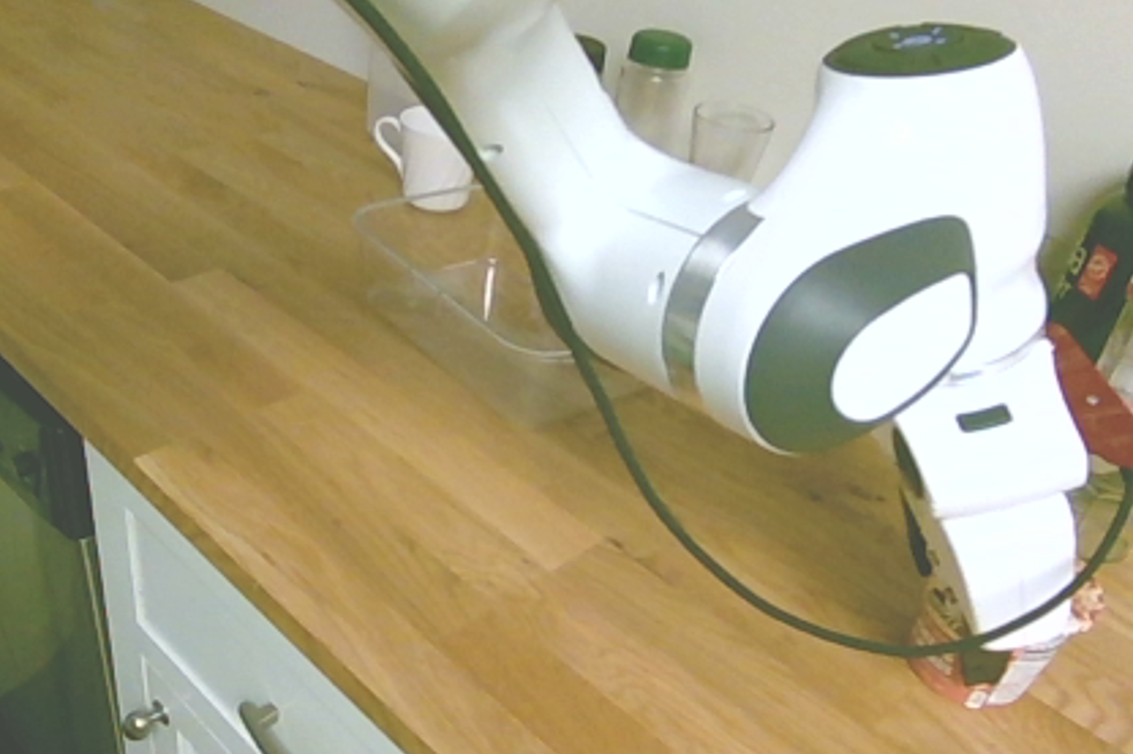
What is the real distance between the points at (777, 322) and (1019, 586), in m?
0.175
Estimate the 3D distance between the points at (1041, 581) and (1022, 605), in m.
0.014
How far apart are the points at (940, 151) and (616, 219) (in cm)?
12.6
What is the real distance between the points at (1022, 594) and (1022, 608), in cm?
0.7
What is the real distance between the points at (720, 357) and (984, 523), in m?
0.149
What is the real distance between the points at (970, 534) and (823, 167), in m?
0.170
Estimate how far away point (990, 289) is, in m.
0.423
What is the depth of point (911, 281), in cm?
37.7
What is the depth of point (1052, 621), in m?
0.457
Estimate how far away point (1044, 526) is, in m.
0.439
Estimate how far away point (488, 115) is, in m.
0.408
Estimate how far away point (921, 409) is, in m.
0.460
